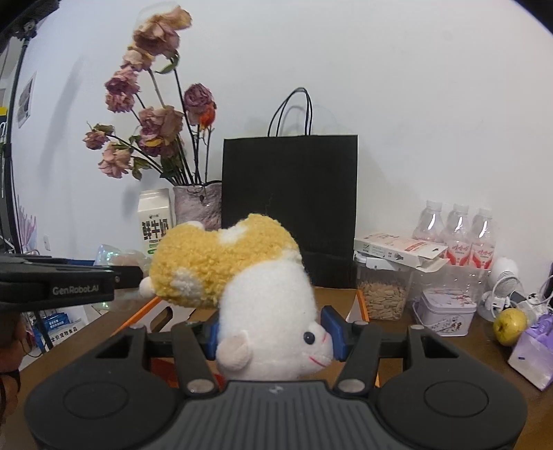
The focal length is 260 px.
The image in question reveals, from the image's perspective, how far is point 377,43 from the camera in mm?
373

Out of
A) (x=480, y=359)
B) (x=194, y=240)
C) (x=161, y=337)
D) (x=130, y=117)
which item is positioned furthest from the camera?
(x=130, y=117)

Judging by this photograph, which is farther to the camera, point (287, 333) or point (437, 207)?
point (437, 207)

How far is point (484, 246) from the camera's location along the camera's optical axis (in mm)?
388

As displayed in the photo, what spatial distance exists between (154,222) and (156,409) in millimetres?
507

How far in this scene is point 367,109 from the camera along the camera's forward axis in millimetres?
432

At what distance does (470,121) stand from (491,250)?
0.264 meters

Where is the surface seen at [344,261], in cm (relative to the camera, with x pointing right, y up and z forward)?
(11.2, -1.9, 41.8)

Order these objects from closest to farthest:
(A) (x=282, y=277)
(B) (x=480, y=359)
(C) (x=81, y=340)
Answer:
(A) (x=282, y=277)
(B) (x=480, y=359)
(C) (x=81, y=340)

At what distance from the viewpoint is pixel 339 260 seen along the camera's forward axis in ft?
1.380

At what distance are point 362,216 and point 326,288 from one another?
6.98 inches

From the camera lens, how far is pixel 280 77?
464 mm

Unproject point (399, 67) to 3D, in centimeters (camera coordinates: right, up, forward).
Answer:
(24.5, 36.7, 37.8)

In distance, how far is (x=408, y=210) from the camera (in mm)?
466

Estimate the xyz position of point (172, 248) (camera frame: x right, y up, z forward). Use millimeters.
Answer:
(-62, 1, 145)

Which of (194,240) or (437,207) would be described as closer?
(194,240)

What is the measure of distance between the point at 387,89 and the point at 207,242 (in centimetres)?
48.3

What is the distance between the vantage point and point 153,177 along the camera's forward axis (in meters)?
0.647

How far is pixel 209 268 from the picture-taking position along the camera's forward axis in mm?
137

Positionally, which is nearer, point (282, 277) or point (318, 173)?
point (282, 277)

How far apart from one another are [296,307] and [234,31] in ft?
2.171

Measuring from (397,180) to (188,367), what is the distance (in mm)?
502

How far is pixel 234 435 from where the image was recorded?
0.130ft
